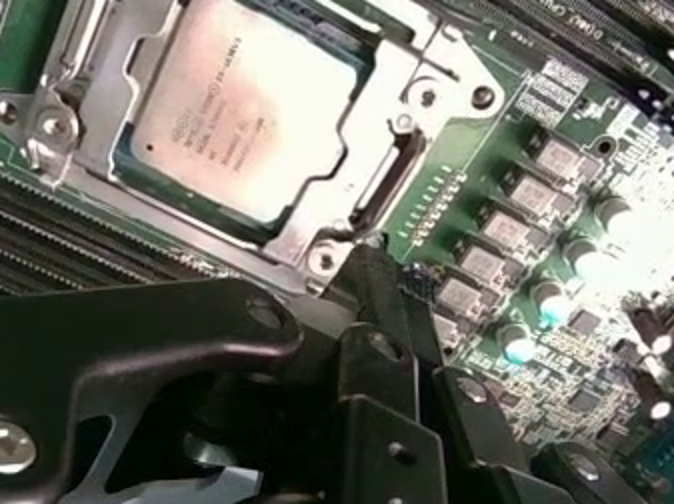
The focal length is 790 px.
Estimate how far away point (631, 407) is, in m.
0.227
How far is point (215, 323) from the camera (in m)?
0.104
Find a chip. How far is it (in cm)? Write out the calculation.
Location: (235, 125)
Opposite edges: (160, 68), (339, 157)
Size in pixels = sqrt((339 - 160)**2 + (157 - 68)**2) = 200 px
True size ~ 4.4 cm
Distance = focal length * true size / size in pixels = 790 * 4.4 / 200 = 17.4 cm
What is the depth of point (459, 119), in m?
0.182
